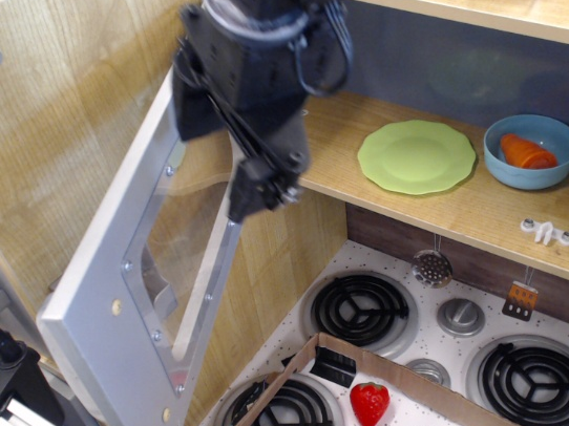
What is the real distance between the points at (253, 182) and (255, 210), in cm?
4.4
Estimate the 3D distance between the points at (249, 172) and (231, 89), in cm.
3.5
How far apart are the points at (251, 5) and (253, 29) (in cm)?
0.8
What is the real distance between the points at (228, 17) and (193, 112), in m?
0.095
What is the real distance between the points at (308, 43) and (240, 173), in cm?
6.3
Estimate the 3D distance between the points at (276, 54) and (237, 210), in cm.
8.2
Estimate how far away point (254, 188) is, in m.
0.279
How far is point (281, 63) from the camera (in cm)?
25.9
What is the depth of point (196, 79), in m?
0.300
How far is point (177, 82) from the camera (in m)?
0.303
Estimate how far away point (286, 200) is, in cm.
28.1
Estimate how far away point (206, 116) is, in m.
0.329
